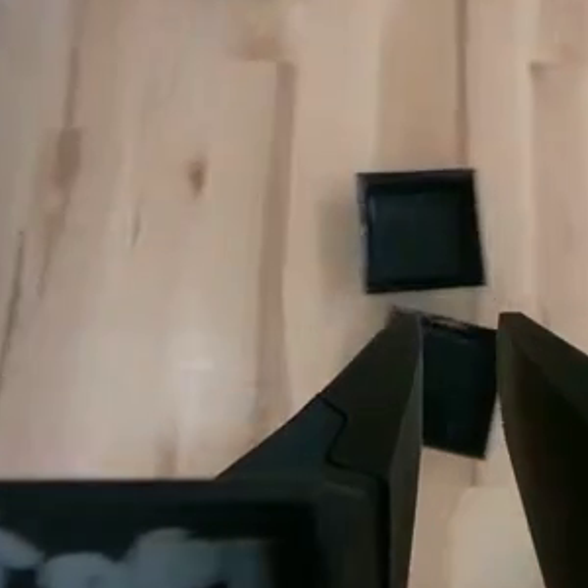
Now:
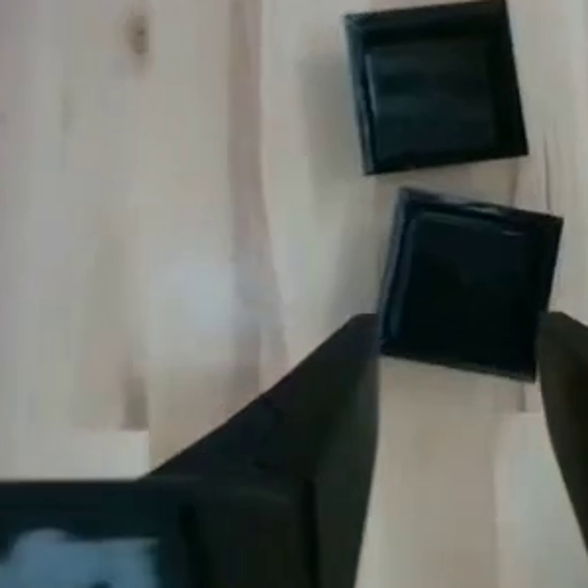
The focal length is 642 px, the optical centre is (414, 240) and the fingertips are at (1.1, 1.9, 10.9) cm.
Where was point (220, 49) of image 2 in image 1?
[258, 190]
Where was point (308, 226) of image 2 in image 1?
[315, 330]
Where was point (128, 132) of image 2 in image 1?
[181, 248]
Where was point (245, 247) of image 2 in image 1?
[265, 344]
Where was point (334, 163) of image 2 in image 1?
[338, 283]
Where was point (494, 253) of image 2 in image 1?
[461, 357]
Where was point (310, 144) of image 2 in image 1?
[321, 266]
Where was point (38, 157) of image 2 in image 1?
[108, 264]
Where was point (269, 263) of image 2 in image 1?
[282, 358]
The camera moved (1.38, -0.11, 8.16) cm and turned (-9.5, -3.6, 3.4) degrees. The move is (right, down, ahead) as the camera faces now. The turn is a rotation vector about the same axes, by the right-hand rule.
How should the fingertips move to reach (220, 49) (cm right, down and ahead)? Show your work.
In image 1: (258, 190)
Lens distortion: small
Without the rotation = (258, 190) rotated by (9.5, 3.6, -3.4) degrees = (291, 90)
Parallax in x = 291 − 220 = 71 px
Pixels from centre = 291 − 414 = -123 px
Depth = (focal length × move right − pixels from centre × move ahead) / parallax = (642 × 1.38 − (-123) × 8.16) / 71 = (885.96 − (-1003.68)) / 71 = 1889.64 / 71 = 26.6 cm
Right of the camera = (x − centre x) × depth / focal length = (220 − 414) × 26.6 / 642 = -8.0 cm
Down from the camera = (y − centre y) × depth / focal length = (49 − 240) × 26.6 / 642 = -7.9 cm
Offset = (right, down, depth) − fingertips = (-8.0, -7.9, 26.6) − (1.1, 1.9, 10.9) = (-9.1, -9.8, 15.7) cm
Would closing now pinch that exact spot? no
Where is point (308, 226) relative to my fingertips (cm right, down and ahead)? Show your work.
In image 1: (315, 330)
Lens distortion: small
Without the rotation = (315, 330) rotated by (9.5, 3.6, -3.4) degrees = (359, 227)
Parallax in x = 359 − 308 = 51 px
Pixels from centre = 359 − 414 = -55 px
Depth = (focal length × move right − pixels from centre × move ahead) / parallax = (642 × 1.38 − (-55) × 8.16) / 51 = (885.96 − (-448.8)) / 51 = 1334.76 / 51 = 26.2 cm
Right of the camera = (x − centre x) × depth / focal length = (308 − 414) × 26.2 / 642 = -4.3 cm
Down from the camera = (y − centre y) × depth / focal length = (226 − 240) × 26.2 / 642 = -0.6 cm
Offset = (right, down, depth) − fingertips = (-4.3, -0.6, 26.2) − (1.1, 1.9, 10.9) = (-5.4, -2.5, 15.3) cm
Would closing now pinch that exact spot? no
